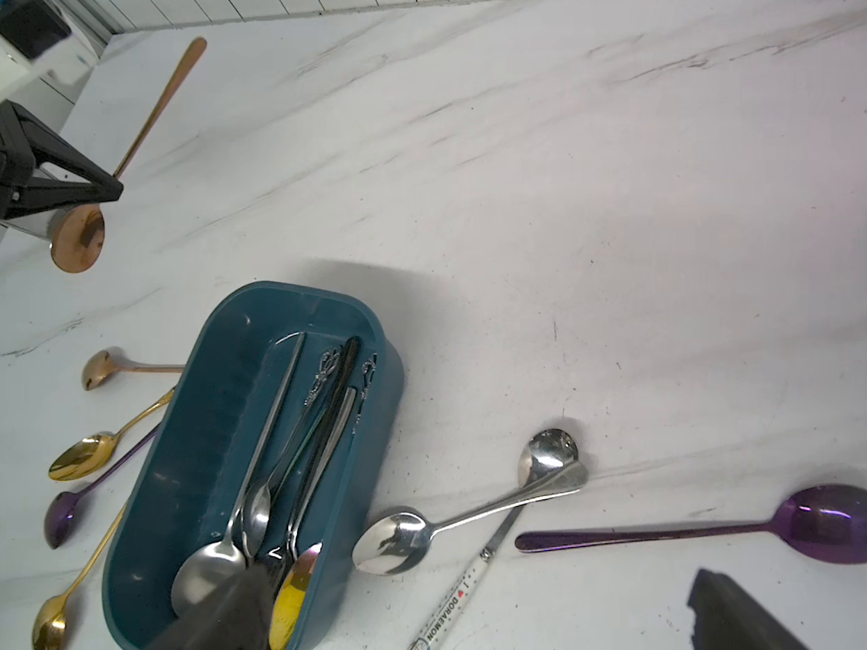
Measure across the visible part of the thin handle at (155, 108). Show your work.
Actual span ≈ 18.7 cm
Edge pixels: (121, 160), (203, 37)
Span in the image = √((203 − 121)² + (160 − 37)²) = 148 px
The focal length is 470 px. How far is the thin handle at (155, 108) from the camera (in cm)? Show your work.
Depth = focal length × actual span / span in the image = 470 × 18.7 / 148 = 59.4 cm
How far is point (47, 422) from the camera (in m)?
0.471
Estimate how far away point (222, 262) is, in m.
0.476
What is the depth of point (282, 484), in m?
0.367
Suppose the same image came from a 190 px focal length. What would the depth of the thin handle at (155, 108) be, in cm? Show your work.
Depth = focal length × actual span / span in the image = 190 × 18.7 / 148 = 24.0 cm
